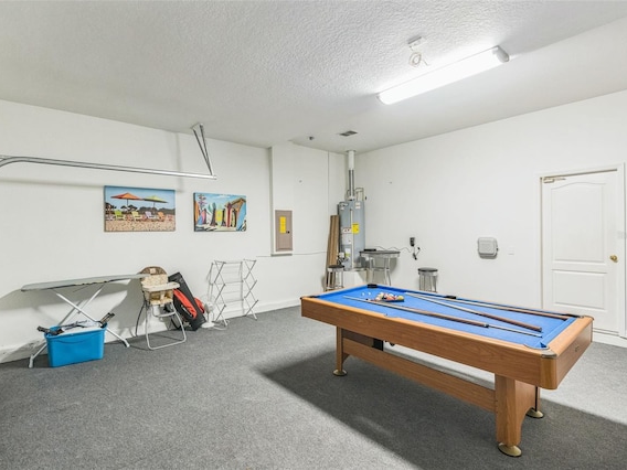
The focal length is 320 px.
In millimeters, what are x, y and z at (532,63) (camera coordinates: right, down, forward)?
(2150, -1690, 3207)

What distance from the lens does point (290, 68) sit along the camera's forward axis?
2.99 metres

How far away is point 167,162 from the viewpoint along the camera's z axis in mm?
4700

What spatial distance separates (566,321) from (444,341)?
100 cm

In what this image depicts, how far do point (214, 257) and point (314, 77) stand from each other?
3.22m

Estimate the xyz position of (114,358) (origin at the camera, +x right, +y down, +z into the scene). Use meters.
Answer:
(-2.29, 1.41, 3.59)

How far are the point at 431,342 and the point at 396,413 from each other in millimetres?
774

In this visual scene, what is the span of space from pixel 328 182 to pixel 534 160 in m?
3.54

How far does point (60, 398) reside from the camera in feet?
8.79

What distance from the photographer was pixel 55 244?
3.79 meters

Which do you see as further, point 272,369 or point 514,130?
point 514,130

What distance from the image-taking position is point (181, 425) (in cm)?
232

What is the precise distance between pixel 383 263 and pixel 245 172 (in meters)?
3.10

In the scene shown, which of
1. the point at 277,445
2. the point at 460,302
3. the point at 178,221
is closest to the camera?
the point at 277,445

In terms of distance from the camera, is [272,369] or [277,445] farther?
[272,369]

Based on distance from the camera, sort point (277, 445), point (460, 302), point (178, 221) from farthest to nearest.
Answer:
point (178, 221) > point (460, 302) > point (277, 445)

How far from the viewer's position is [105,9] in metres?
2.14

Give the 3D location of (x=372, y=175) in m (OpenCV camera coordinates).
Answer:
(1.21, -1.23, 6.66)

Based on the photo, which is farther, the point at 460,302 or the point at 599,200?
the point at 599,200

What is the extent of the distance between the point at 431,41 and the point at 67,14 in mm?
2709

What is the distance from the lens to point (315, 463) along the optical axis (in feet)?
6.35

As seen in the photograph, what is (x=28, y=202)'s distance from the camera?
364 centimetres

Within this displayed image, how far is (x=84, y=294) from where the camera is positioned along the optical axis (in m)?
3.99
